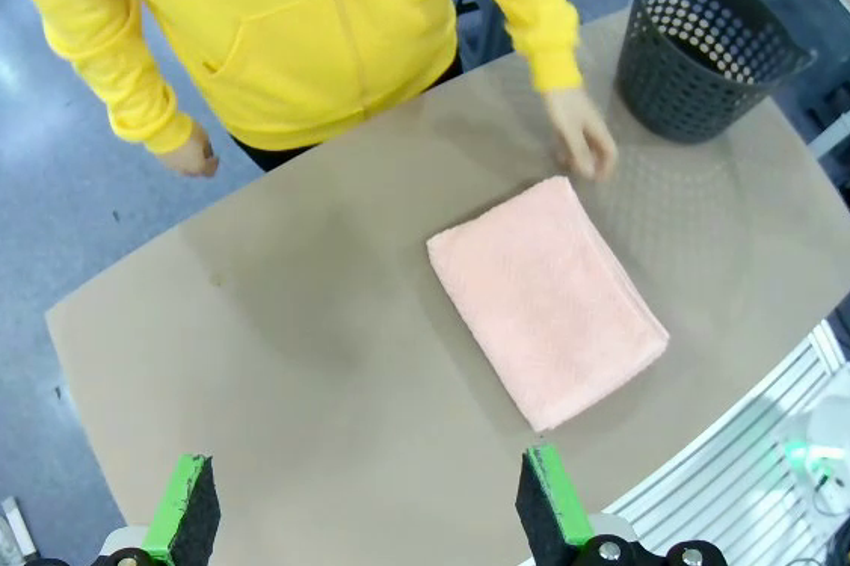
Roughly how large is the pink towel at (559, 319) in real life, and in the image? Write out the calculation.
Actual span ≈ 25.1 cm
Edge pixels: (489, 210), (607, 394)
Span in the image = √((607 - 489)² + (394 - 210)²) = 219 px
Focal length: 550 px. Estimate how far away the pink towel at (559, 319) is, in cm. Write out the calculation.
Distance from the camera = focal length × actual span / span in the image = 550 × 25.1 / 219 = 63.0 cm
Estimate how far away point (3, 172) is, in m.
1.785
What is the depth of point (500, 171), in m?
0.705
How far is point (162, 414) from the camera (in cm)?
65.6
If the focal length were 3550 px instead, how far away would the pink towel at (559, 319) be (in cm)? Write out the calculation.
Distance from the camera = focal length × actual span / span in the image = 3550 × 25.1 / 219 = 406.9 cm
